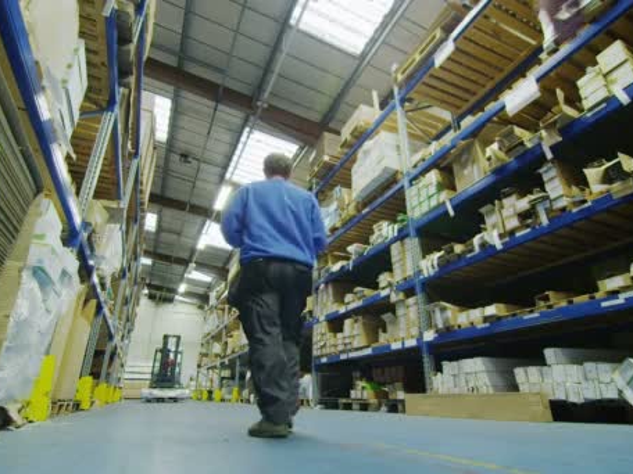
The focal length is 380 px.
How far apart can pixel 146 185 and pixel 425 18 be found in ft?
19.5

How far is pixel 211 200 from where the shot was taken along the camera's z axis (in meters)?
13.8

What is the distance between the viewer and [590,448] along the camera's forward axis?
139 centimetres

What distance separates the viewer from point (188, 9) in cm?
725

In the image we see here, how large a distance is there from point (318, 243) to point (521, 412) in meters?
1.82

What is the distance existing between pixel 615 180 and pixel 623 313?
1.30 m

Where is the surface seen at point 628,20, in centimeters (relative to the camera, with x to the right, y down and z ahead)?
(236, -165, 286)

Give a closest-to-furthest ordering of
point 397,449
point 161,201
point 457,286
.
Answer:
point 397,449, point 457,286, point 161,201

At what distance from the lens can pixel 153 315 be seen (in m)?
22.9

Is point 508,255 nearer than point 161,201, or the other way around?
point 508,255

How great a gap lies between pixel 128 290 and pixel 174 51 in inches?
227

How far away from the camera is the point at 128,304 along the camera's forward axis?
10.1m

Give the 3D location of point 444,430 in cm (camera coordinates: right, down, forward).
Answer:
(74, 111, 216)

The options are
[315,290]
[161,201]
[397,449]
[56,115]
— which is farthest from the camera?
[161,201]

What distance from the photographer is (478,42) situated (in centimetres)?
431

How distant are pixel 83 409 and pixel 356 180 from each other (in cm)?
487

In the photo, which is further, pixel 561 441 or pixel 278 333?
pixel 278 333

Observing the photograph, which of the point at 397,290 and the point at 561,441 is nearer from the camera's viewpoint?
the point at 561,441

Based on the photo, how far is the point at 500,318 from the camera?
3.28m

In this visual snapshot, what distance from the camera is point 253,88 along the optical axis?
884 cm

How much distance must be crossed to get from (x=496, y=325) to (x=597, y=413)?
0.96 meters

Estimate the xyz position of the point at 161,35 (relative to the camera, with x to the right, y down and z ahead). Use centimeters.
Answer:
(-320, -418, 784)

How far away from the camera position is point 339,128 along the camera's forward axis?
31.4 feet
